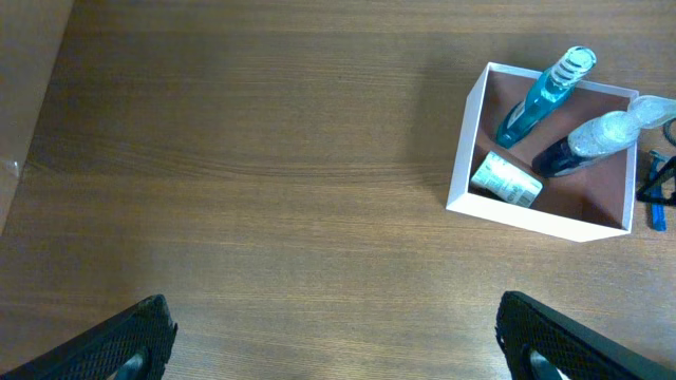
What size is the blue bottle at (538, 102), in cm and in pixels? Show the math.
Physical span ≈ 17.6 cm
Endpoints: (500, 145), (588, 48)
Span in the image = √((588 - 500)² + (145 - 48)²) = 131 px
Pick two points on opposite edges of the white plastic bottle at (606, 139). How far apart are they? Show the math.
Physical span ≈ 4.7 cm
Endpoints: (596, 118), (613, 153)
Span in the image = √((613 - 596)² + (153 - 118)²) = 39 px
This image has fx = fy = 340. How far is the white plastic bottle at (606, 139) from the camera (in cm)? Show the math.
Distance = focal length · physical span / span in the image = 340 · 4.7 / 39 = 41.0 cm
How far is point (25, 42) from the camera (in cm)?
56.0
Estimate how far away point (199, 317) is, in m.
0.483
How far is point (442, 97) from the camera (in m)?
0.553
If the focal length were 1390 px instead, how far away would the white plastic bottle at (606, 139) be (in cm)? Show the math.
Distance = focal length · physical span / span in the image = 1390 · 4.7 / 39 = 167.5 cm
